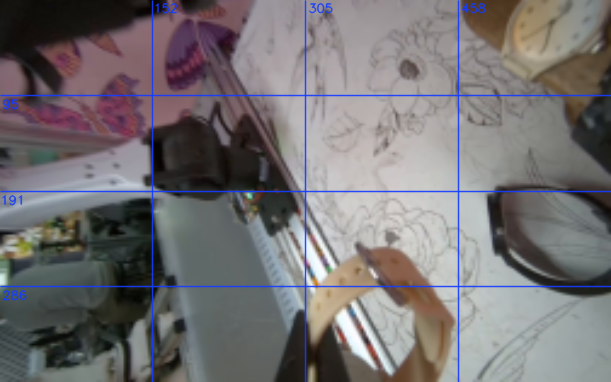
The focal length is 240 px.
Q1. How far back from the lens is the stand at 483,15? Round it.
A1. The camera is 12 centimetres from the stand at 483,15.

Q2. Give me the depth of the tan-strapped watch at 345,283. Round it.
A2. 8 centimetres, roughly.

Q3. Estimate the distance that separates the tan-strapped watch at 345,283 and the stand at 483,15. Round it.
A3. Approximately 14 centimetres.

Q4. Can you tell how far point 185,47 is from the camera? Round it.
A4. Maybe 51 centimetres.

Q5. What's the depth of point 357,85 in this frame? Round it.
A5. Roughly 27 centimetres.

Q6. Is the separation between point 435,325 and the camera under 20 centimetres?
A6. Yep.

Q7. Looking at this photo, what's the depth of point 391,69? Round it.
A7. 24 centimetres from the camera.

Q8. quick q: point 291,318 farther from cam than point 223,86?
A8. Nope.

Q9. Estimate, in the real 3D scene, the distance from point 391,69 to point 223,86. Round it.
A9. I'd say 37 centimetres.

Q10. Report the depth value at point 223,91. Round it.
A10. The camera is 49 centimetres from point 223,91.

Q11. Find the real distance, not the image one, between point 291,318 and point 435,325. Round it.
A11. About 29 centimetres, straight-line.

